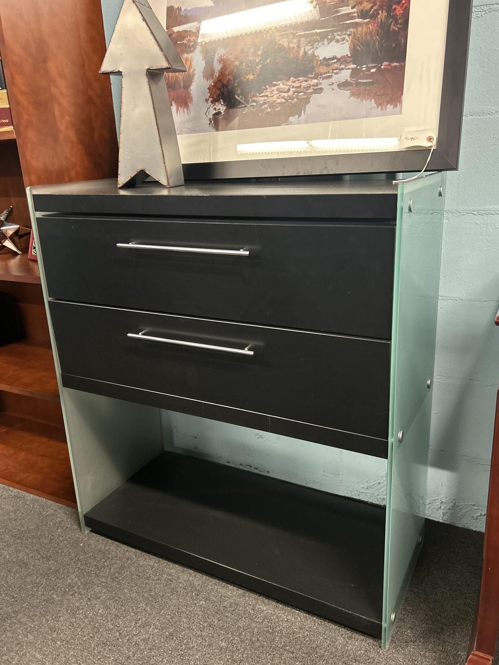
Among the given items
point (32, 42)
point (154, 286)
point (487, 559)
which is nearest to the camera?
point (487, 559)

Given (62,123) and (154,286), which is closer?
(154,286)

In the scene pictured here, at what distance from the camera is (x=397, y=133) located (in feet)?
3.72

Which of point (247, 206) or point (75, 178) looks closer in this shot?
point (247, 206)

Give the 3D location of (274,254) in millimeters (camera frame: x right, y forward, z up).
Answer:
(45, 947, 139)

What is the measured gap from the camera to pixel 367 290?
34.8 inches

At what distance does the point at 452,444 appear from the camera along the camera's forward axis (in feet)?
4.53

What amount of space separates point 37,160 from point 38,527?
3.33ft

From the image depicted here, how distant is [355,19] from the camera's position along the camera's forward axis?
113 centimetres

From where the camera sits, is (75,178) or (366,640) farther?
(75,178)

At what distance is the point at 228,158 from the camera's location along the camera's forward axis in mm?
1339

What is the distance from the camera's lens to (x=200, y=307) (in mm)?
1058

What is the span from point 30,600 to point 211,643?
46 centimetres

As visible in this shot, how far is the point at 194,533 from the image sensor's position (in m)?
1.39

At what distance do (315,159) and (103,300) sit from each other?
1.90 ft

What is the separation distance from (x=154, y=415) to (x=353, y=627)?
875 mm

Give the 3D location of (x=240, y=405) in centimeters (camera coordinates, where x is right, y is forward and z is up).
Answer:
(-2, 109, -15)

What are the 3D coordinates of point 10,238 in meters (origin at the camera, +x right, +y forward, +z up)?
(-0.76, 1.68, 0.30)

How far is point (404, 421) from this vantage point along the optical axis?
3.42 feet

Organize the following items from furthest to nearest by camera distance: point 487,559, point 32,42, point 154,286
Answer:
1. point 32,42
2. point 154,286
3. point 487,559

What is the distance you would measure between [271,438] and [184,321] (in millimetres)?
654

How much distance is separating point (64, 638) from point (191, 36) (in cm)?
145

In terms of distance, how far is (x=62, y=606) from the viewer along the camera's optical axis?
1249 mm
